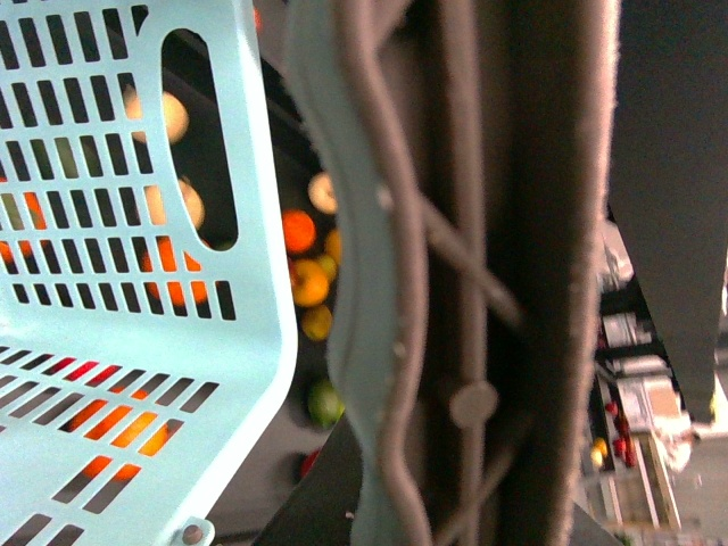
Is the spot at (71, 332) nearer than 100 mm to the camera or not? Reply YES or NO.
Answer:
NO.
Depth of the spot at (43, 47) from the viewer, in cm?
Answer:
22.1 cm.
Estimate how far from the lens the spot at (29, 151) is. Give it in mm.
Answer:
240 mm.
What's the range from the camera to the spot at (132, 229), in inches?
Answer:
9.8 in.
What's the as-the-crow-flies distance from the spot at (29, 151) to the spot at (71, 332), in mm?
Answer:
110 mm.
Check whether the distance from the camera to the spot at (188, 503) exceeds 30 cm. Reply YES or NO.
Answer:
NO.
